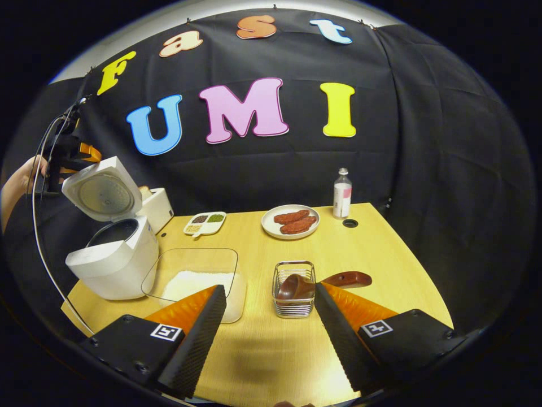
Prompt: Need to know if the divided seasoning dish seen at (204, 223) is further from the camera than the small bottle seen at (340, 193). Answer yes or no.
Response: yes

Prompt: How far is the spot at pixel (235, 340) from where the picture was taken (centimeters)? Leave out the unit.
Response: 23.7

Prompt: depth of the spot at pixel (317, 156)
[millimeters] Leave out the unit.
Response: 750

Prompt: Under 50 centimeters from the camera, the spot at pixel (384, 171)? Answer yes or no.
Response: no

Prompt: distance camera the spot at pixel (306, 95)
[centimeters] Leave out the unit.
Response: 62.8

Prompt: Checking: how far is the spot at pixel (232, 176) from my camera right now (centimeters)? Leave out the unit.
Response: 78.1

